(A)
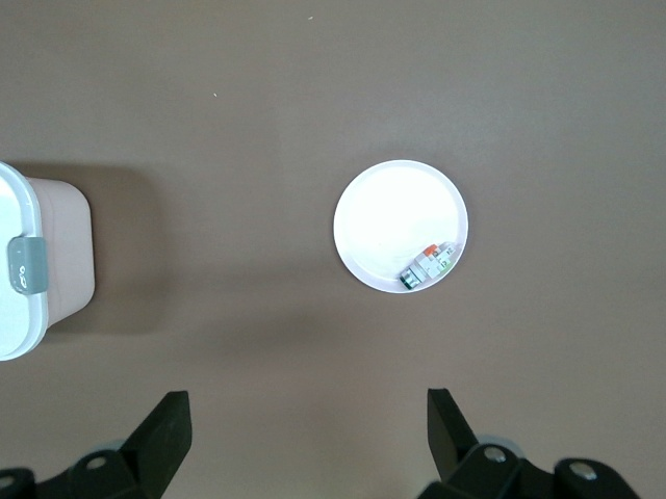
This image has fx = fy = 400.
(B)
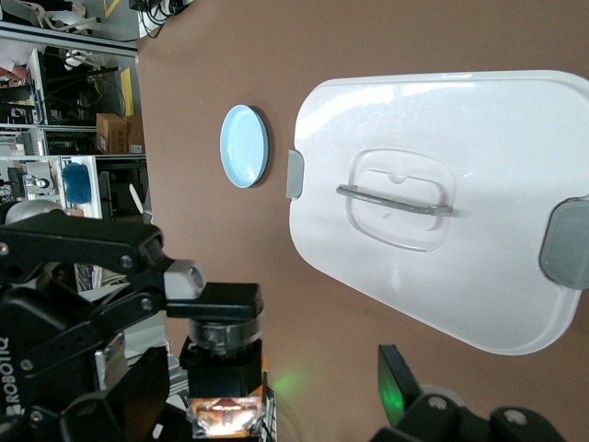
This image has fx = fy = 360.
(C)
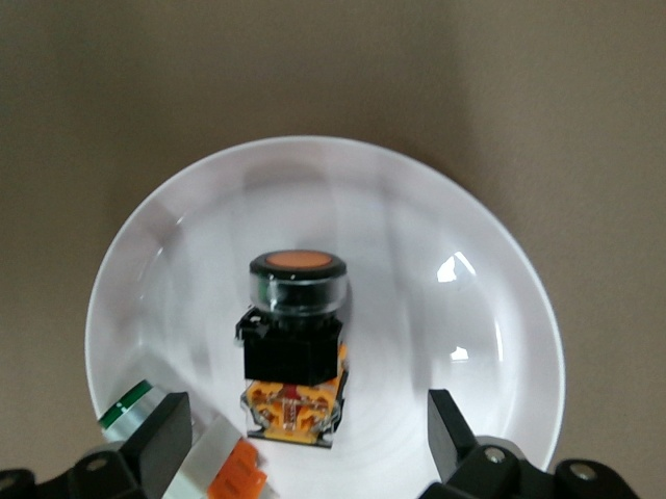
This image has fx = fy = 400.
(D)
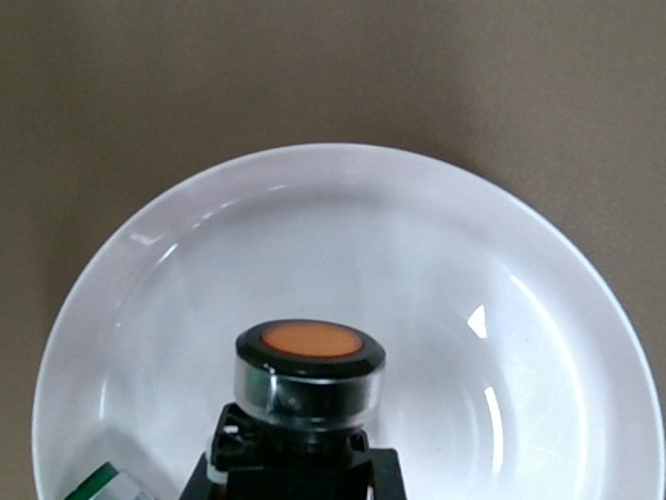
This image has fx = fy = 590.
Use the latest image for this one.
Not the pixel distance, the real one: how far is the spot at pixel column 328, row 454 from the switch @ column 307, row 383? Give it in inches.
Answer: 0.8
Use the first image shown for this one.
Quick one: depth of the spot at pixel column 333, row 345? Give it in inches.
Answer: 23.7
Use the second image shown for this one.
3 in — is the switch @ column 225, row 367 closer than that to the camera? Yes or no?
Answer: No.
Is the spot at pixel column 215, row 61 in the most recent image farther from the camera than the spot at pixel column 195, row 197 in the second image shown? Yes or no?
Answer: No.
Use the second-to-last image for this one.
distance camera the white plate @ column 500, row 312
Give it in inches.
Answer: 5.9
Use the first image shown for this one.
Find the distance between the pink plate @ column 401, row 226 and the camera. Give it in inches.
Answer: 22.4
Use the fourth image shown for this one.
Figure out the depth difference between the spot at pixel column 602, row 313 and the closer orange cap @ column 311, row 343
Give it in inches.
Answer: 1.1
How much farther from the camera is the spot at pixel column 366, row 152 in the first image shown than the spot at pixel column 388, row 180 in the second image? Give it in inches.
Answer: 7.8
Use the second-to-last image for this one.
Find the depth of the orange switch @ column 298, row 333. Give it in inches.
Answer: 5.4
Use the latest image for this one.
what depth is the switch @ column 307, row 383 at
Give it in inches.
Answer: 4.8
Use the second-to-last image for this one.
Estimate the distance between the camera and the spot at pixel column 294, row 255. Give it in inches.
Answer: 6.0
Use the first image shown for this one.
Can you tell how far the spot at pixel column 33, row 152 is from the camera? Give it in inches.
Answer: 23.2
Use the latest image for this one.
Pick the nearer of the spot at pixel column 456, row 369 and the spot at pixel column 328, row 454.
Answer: spot at pixel column 328, row 454
